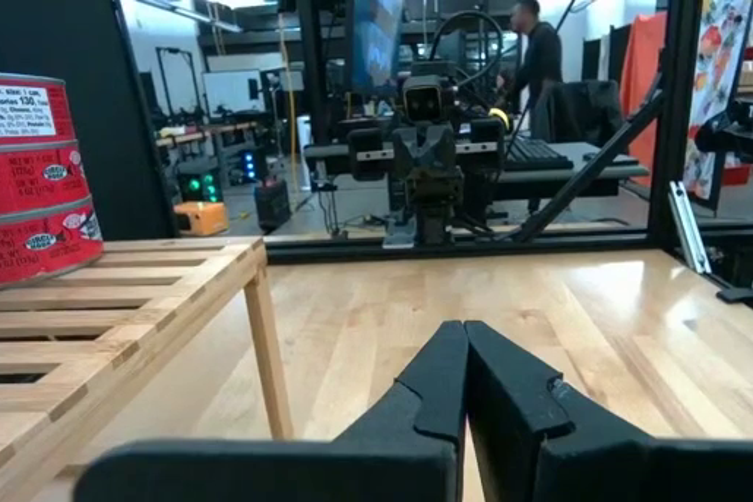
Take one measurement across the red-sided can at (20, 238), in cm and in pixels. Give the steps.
Physical span ≈ 3.0 cm
Endpoints: (17, 216), (28, 279)
Apparent span = √((28 - 17)² + (279 - 216)²) = 64 px
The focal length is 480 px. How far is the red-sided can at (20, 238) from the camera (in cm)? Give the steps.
Distance = focal length · physical span / apparent span = 480 · 3.0 / 64 = 22.5 cm
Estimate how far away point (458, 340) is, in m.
0.094
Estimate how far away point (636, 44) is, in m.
3.589
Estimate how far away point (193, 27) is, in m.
4.690
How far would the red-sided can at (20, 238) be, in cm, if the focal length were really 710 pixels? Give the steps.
Distance = focal length · physical span / apparent span = 710 · 3.0 / 64 = 33.3 cm
